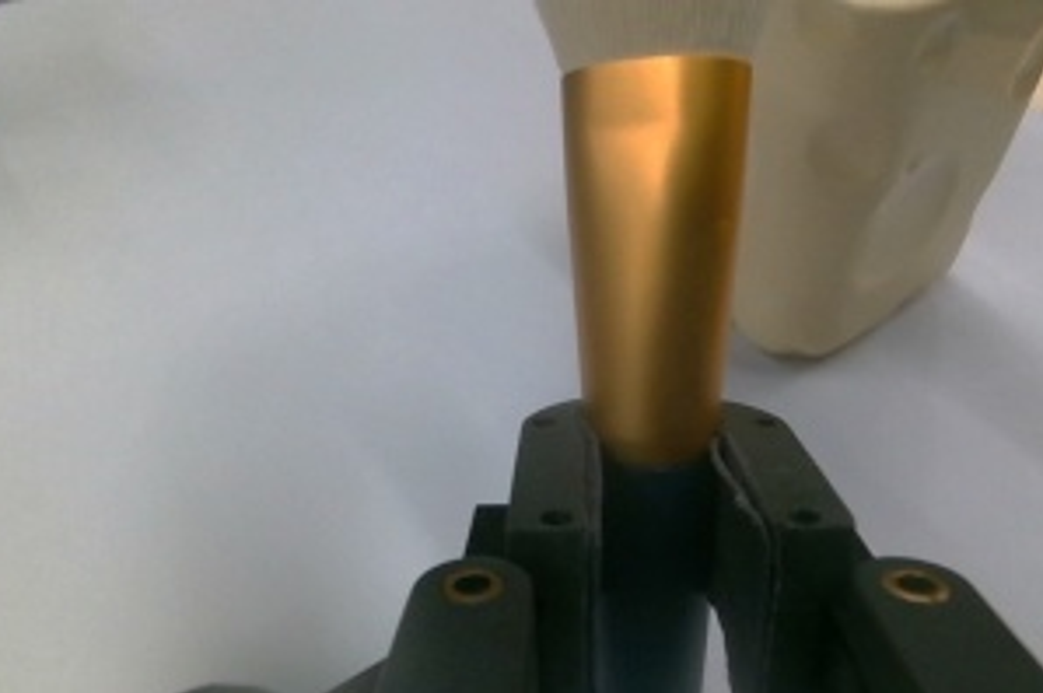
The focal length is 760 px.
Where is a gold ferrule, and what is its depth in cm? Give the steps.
Position in the image: (656, 110)
Edges: (658, 57), (658, 463)
Size in pixels = 463 - 57 = 406 px
Physical size ~ 4.2 cm
Depth = focal length * physical size / size in pixels = 760 * 4.2 / 406 = 7.9 cm
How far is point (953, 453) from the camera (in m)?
0.207
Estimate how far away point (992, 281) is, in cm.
24.5
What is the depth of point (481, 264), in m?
0.263
